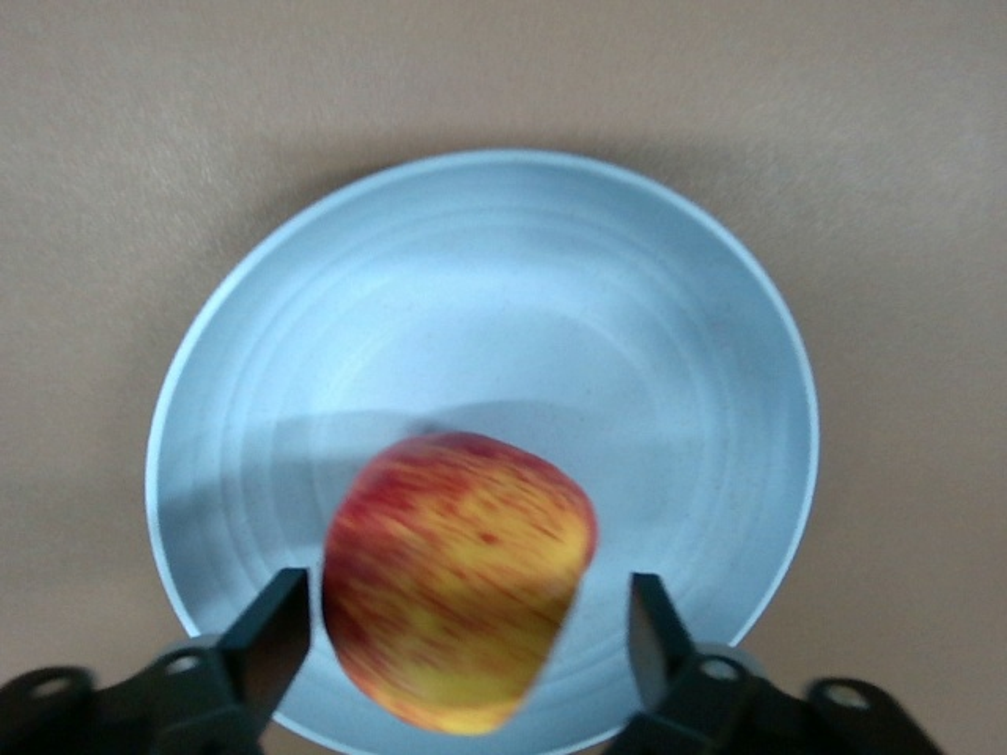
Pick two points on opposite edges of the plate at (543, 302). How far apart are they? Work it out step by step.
Actual size ≈ 19.3 cm
Edges: (148, 453), (815, 453)
Size in the image = 815 - 148 = 667 px
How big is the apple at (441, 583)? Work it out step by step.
Actual size ≈ 7.1 cm
Edges: (385, 708), (505, 443)
Size in the image = √((505 - 385)² + (708 - 443)²) = 291 px
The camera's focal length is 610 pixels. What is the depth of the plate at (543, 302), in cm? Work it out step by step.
Distance from the camera = focal length × actual size / size in the image = 610 × 19.3 / 667 = 17.7 cm
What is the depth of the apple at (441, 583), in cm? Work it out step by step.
Distance from the camera = focal length × actual size / size in the image = 610 × 7.1 / 291 = 14.9 cm
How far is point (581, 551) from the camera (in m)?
0.15
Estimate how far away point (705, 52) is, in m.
0.18
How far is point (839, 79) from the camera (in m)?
0.19
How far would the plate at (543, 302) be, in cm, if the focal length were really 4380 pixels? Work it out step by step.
Distance from the camera = focal length × actual size / size in the image = 4380 × 19.3 / 667 = 126.7 cm
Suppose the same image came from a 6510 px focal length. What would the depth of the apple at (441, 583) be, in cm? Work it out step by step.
Distance from the camera = focal length × actual size / size in the image = 6510 × 7.1 / 291 = 158.8 cm
